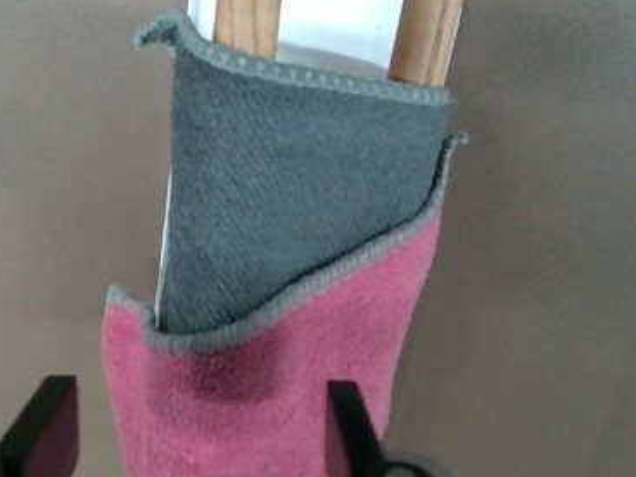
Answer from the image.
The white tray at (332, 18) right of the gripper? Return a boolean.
True
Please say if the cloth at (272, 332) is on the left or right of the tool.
Right.
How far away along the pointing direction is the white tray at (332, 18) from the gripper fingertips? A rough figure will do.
0.10 m.
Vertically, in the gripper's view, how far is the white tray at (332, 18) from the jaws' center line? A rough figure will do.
0.12 m up.
